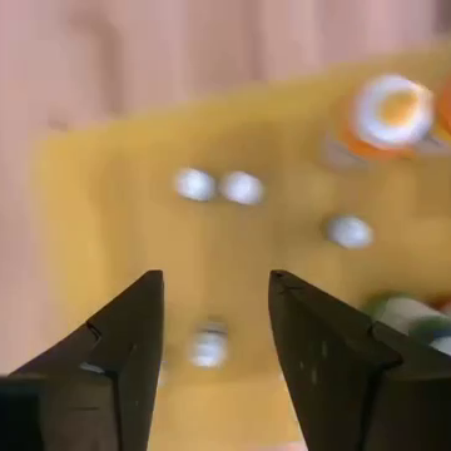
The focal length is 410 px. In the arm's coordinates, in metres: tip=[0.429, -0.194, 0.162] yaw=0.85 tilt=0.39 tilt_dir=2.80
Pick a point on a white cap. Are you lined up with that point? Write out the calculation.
White cap: at (347, 229)
Where the gripper would land: (239, 251)
Offset right in the picture ≈ 0.061 m
Offset up in the picture ≈ 0.015 m
Picture right, in the arm's axes = (cos(yaw), sin(yaw)) = (cos(0.85), sin(0.85)) = (0.660, 0.751)
Picture up, in the arm's axes = (-sin(yaw), cos(yaw)) = (-0.751, 0.660)
Move = offset right · picture right + offset up · picture up = 0.061 · (0.660, 0.751) + 0.015 · (-0.751, 0.660) = (0.029, 0.056) m
Goal = tip + move = (0.429, -0.194) + (0.029, 0.056) = (0.458, -0.138) m
Distance to move = √(0.029² + 0.056²) = 0.063 m
Lined up (within 0.02 m)? 0.063 ≥ 0.02, so no
